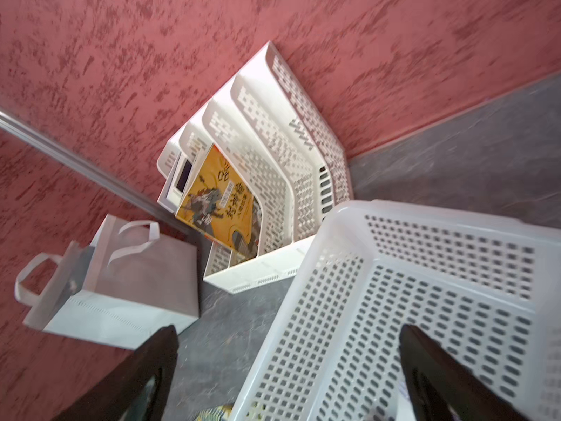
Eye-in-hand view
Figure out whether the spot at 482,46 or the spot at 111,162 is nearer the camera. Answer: The spot at 482,46
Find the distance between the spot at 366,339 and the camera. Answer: 33.7 centimeters
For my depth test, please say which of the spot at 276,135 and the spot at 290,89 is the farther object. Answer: The spot at 276,135
